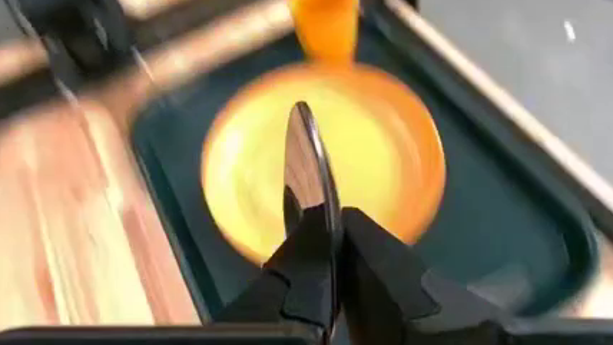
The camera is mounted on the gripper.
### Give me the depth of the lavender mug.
I don't see the lavender mug anywhere in the frame.

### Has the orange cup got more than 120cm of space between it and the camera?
No.

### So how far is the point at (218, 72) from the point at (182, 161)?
13.6cm.

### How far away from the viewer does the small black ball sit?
I can't find the small black ball in this picture.

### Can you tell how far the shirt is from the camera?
The camera can't see the shirt from here.

